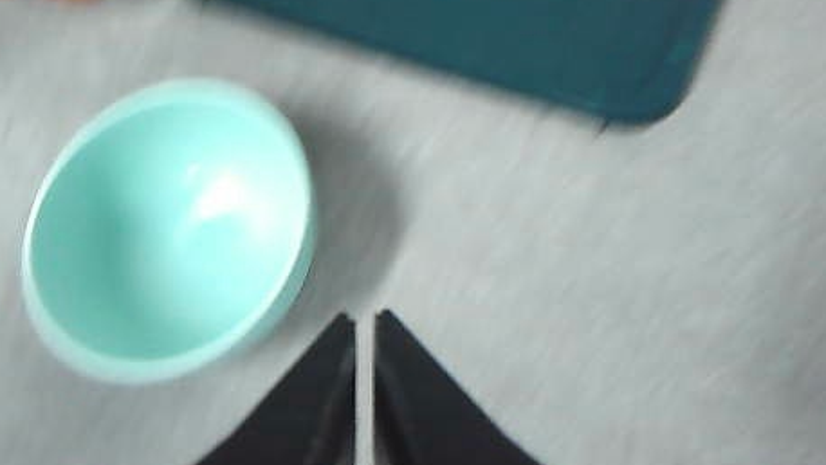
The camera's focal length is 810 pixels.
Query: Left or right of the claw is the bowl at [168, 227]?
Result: left
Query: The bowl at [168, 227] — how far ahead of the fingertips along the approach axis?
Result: 9.2 inches
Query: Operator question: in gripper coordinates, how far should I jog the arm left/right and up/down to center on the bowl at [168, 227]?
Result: left 3.5 inches / down 4.0 inches
